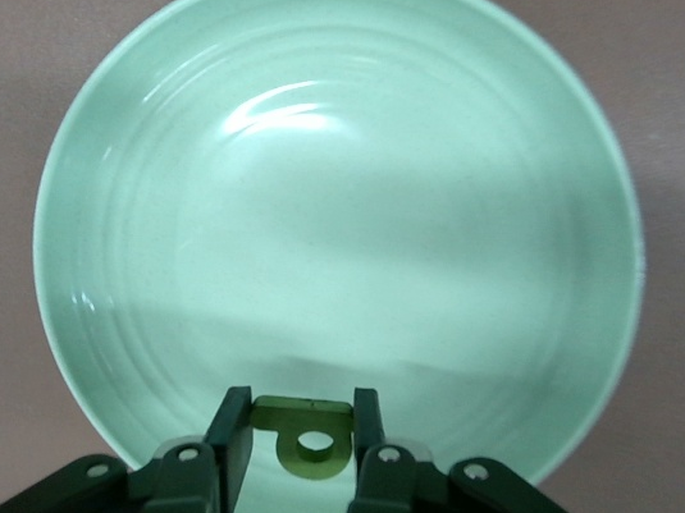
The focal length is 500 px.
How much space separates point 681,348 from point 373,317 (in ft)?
0.381

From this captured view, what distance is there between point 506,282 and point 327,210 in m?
0.070

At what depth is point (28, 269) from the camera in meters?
0.196

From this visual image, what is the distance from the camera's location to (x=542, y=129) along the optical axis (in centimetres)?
16.0

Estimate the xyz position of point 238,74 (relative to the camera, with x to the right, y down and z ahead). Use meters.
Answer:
(-0.036, -0.063, 0.168)

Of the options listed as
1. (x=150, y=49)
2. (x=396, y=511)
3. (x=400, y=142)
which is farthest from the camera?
(x=400, y=142)

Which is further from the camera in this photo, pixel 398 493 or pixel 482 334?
pixel 482 334

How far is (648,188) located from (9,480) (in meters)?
0.288

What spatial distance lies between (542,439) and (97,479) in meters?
0.140

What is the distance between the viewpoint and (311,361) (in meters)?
0.193

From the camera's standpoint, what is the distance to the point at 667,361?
0.189 meters

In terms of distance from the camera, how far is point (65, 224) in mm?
170

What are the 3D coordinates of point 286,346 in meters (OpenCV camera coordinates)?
(-0.022, 0.035, 0.192)

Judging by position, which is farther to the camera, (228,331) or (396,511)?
(228,331)

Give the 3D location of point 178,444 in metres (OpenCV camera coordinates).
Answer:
(-0.041, 0.046, 0.122)

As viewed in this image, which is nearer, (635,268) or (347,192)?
(635,268)

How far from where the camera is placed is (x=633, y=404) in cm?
19.4

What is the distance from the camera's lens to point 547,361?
0.177 meters

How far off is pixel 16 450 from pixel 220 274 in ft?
0.422

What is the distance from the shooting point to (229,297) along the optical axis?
0.189 m

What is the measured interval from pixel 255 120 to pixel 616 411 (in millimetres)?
176

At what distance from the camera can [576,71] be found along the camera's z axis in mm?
168

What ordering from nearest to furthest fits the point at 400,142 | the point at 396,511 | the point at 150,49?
1. the point at 396,511
2. the point at 150,49
3. the point at 400,142
